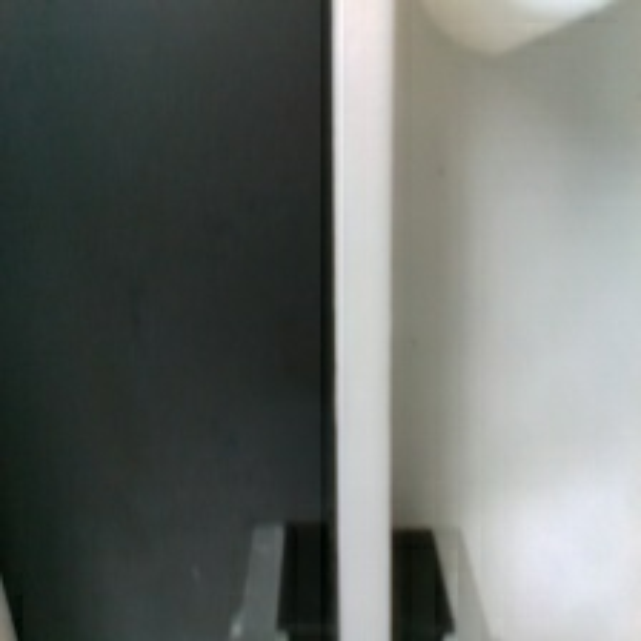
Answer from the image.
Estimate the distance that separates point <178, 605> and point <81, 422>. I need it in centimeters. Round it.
4

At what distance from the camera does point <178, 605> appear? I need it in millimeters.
118

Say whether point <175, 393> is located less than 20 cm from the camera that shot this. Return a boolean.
True

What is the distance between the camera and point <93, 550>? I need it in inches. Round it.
5

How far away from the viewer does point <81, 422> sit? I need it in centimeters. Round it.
11

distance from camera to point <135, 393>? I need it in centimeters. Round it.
11

